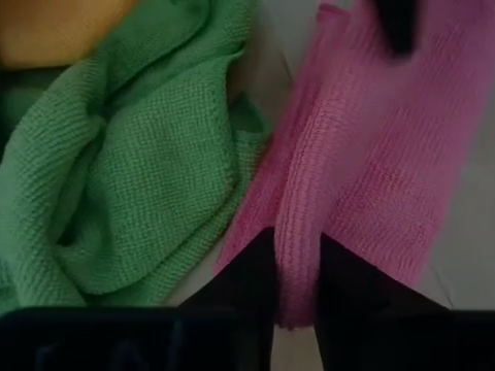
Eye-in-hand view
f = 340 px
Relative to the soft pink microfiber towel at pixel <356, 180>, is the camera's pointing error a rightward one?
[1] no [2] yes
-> 1
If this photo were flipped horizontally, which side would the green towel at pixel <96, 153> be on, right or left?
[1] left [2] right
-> 2
